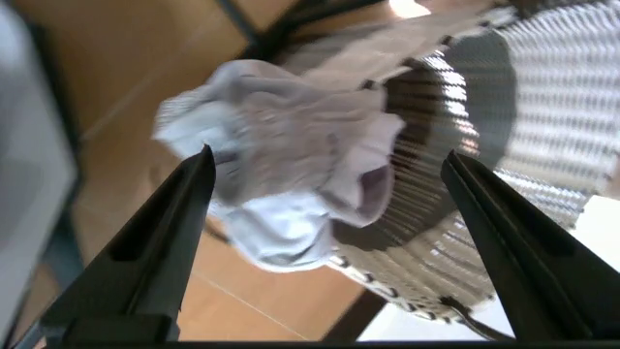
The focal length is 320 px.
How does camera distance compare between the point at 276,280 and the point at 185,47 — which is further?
the point at 276,280

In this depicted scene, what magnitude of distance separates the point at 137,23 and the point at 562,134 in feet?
2.31

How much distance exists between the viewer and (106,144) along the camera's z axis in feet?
1.74

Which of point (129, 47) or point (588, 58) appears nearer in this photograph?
point (588, 58)

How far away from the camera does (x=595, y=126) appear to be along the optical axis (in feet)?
1.54

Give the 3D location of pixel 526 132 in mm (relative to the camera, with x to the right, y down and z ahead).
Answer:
(376, -76, 541)

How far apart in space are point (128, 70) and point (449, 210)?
1.932 ft

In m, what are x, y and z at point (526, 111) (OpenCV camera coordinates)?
(0.367, -0.110, 0.527)

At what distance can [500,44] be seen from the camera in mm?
460

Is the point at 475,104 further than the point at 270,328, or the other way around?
the point at 270,328

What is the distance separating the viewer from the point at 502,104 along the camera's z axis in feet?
1.80

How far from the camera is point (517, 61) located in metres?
0.47

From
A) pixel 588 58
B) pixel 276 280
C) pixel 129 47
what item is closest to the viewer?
pixel 588 58

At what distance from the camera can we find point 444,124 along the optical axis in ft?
2.10

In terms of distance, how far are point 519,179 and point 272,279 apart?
0.58 metres

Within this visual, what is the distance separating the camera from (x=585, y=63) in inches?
16.02

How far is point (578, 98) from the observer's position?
45.8 cm

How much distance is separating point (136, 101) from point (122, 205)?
193 mm

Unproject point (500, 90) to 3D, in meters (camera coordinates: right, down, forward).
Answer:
(0.326, -0.146, 0.534)

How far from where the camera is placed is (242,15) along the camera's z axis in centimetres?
55.5

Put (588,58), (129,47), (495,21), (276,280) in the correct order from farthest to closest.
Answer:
(276,280), (129,47), (588,58), (495,21)

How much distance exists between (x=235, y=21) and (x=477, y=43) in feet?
1.31

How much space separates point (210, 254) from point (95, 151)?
0.32m
